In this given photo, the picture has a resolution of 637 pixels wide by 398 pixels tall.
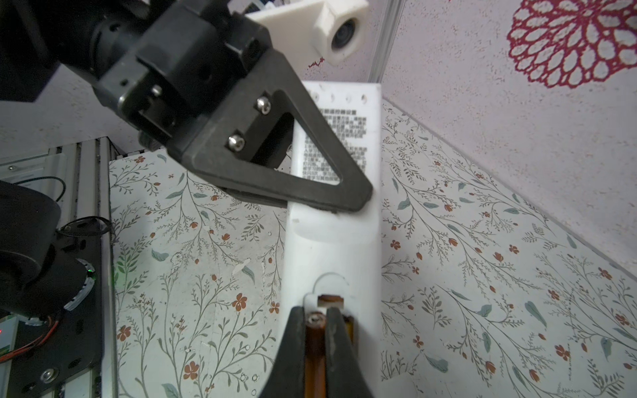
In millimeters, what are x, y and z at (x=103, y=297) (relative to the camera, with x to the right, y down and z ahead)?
(-266, 122, 278)

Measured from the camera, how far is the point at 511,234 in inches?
16.04

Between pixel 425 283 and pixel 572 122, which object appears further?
pixel 572 122

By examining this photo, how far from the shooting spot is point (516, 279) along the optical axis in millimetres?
353

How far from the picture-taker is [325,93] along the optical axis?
0.125 metres

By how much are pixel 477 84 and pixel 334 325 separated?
639mm

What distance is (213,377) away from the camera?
0.242 meters

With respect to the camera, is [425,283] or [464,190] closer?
[425,283]

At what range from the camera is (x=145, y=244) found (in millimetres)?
328

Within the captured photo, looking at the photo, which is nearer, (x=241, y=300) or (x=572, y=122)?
(x=241, y=300)

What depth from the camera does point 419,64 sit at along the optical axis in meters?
0.618

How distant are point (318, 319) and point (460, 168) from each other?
54.8cm

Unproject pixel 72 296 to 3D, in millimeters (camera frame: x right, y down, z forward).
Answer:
(-282, 113, 257)

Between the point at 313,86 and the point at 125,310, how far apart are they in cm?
33.5

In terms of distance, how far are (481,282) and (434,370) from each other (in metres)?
0.154

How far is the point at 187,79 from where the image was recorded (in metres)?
0.087

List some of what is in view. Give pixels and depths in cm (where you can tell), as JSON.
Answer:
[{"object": "bench", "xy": [483, 276], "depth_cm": 35.0}, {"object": "remote control", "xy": [330, 247], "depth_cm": 10.5}, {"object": "orange strip", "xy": [350, 329]}]

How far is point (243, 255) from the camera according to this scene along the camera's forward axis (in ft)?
1.091
